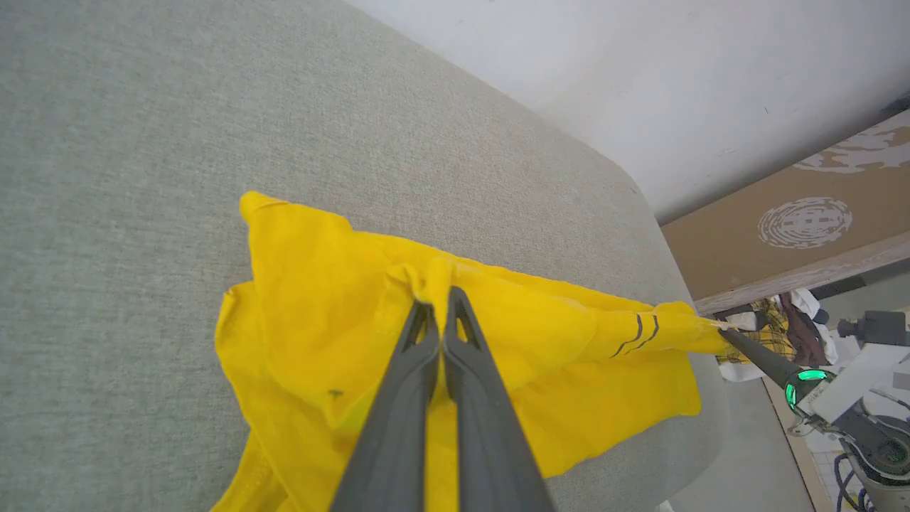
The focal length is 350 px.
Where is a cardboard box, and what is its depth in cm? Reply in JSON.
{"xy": [782, 235], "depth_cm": 83.9}
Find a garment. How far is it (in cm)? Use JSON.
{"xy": [306, 284], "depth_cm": 15.1}
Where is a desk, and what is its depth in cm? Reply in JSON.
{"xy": [141, 141], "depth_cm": 15.7}
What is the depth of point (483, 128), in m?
0.357
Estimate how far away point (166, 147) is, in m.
0.162
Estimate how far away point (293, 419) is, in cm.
13.8
